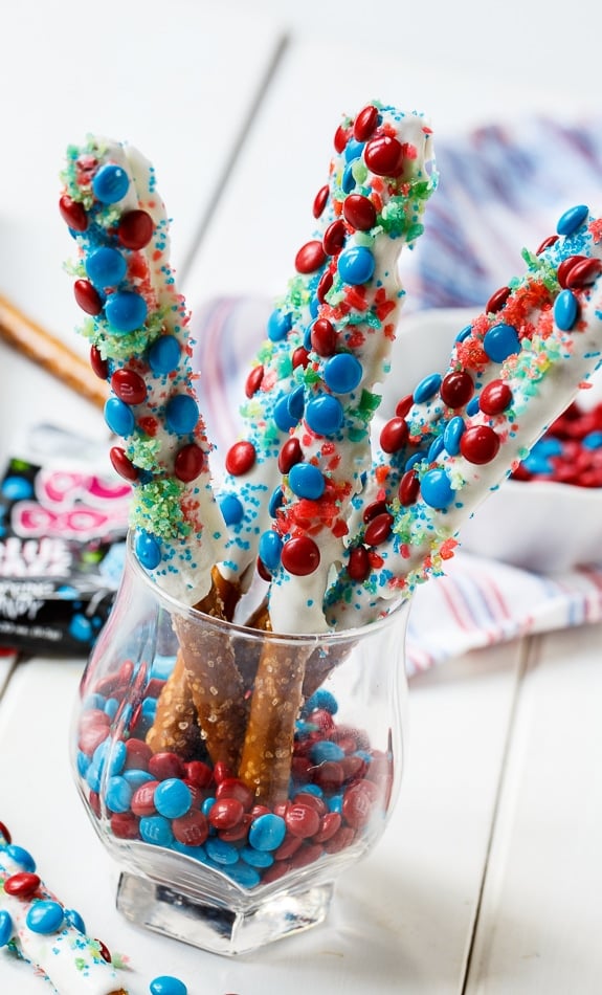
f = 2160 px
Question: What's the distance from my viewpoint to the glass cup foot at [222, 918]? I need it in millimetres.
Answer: 552 millimetres.

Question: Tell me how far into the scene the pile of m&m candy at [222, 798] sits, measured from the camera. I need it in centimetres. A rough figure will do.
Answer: 52 centimetres.

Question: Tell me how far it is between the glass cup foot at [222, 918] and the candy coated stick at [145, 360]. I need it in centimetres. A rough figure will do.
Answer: 16 centimetres.

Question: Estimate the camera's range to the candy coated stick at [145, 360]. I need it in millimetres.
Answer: 474 millimetres.

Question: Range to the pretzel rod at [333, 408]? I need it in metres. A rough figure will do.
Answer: 0.49 metres.

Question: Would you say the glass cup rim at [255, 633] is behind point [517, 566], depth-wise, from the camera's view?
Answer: No.

